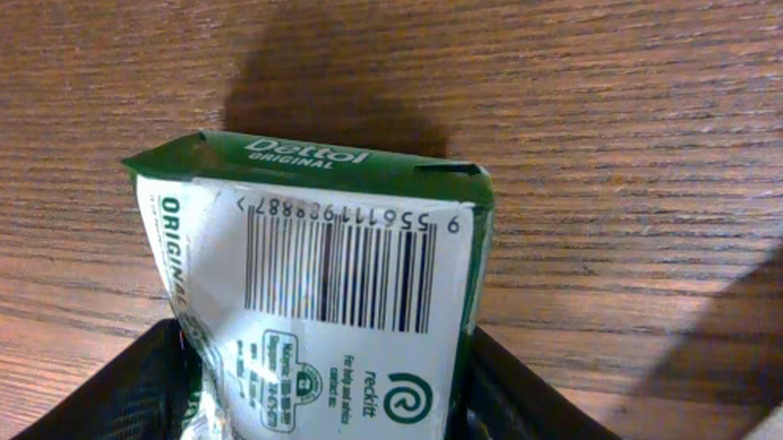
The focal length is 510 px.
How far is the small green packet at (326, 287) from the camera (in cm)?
7.2
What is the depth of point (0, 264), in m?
0.139
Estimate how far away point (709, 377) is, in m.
0.083
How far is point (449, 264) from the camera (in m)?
0.062
